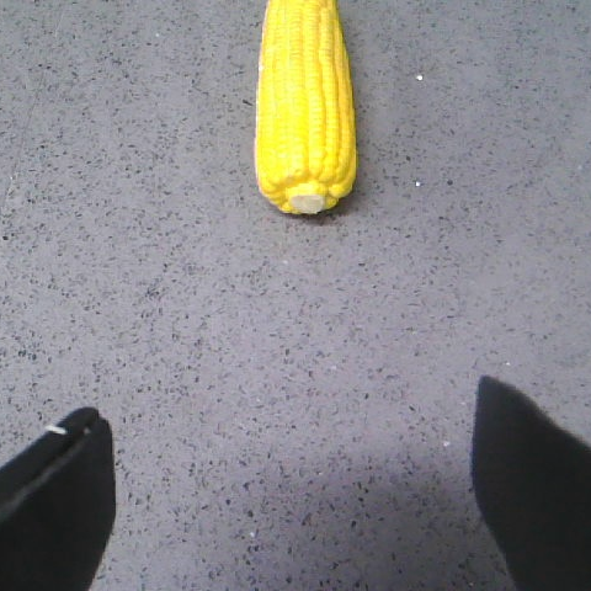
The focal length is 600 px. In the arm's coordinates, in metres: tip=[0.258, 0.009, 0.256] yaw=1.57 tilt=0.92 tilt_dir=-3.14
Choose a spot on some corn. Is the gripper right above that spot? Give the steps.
Corn: pixel (304, 147)
Going straight down, the gripper lands at: (302, 559)
Error right in the image ~ 0.005 m
Error up in the image ~ 0.174 m
Image right, in the arm's axes = (cos(yaw), sin(yaw)) = (cos(1.57), sin(1.57)) = (0.001, 1.000)
Image up, in the arm's axes = (-sin(yaw), cos(yaw)) = (-1.000, 0.001)
Move = error right * image right + error up * image up = 0.005 * (0.001, 1.000) + 0.174 * (-1.000, 0.001) = (-0.174, 0.005) m
Goal = tip + move = (0.258, 0.009) + (-0.174, 0.005) = (0.084, 0.014) m
Length of the move = sqrt((-0.174)**2 + 0.005**2) = 0.174 m
Lined up (within 0.02 m)? 0.174 >= 0.02, so no
